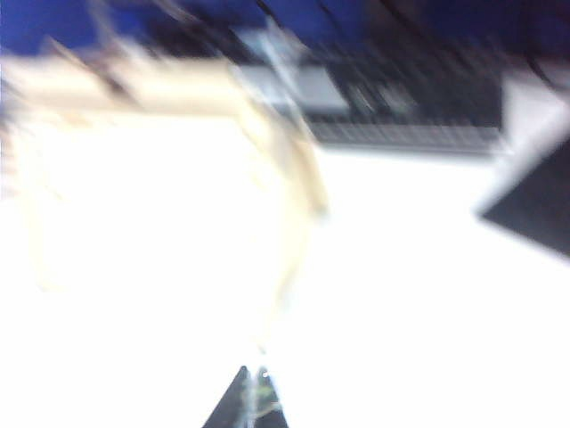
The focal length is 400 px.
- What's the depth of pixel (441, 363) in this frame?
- 22.7 cm
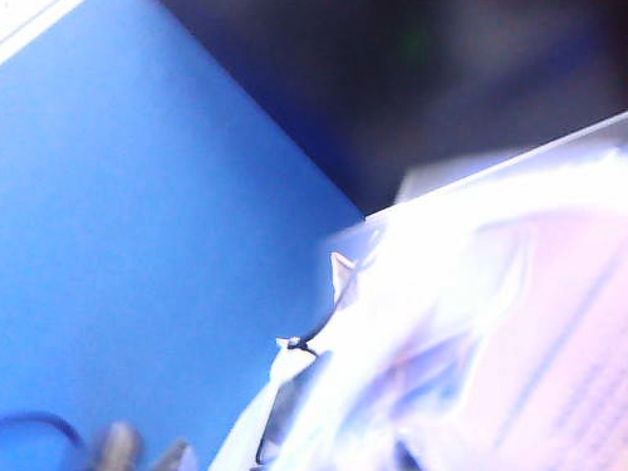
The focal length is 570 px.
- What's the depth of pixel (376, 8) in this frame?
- 31.1 cm
